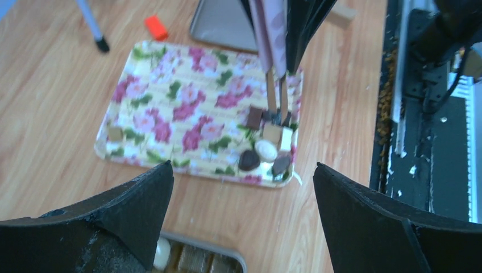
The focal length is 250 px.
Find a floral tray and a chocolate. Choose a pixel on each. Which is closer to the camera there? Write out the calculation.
Floral tray: at (190, 88), depth ≈ 40.8 cm
Chocolate: at (250, 161), depth ≈ 35.8 cm
Compare the depths: 35.8 < 40.8
Answer: chocolate
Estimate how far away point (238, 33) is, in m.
0.450
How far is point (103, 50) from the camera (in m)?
0.428
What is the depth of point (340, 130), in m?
0.391
